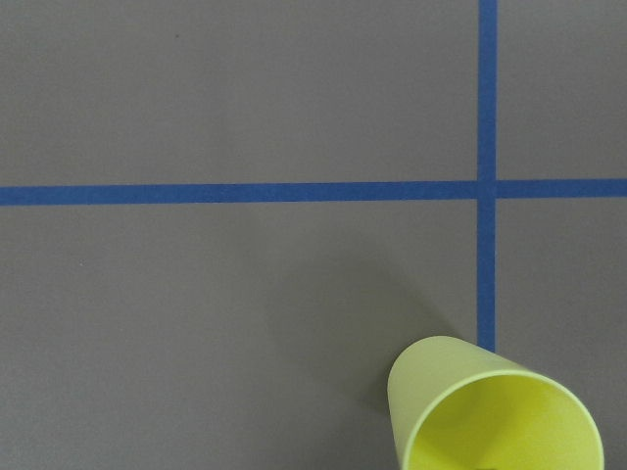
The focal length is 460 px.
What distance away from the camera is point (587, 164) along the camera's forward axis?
0.242 m

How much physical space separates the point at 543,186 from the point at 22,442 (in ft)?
1.010

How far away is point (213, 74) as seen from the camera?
0.230 meters

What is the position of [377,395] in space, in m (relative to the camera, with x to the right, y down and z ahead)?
(0.034, 0.085, 0.247)

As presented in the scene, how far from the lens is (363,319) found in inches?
9.55

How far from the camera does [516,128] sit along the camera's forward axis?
23.9cm

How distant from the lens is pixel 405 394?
0.198 metres

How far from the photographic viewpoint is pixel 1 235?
9.09 inches

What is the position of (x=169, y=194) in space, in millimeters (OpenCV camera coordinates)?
(-74, -22, 233)

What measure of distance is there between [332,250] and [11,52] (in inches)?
7.41

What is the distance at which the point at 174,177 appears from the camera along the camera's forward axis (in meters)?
0.233

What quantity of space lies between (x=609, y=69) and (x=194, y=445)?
29.7cm

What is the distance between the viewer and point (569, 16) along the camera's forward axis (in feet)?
0.772

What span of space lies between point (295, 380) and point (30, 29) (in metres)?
0.222

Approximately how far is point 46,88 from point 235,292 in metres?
0.139

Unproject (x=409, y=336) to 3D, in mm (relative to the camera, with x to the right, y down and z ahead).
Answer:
(52, 53, 245)

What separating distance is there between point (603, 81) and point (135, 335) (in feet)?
0.917

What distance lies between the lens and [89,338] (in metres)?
0.237
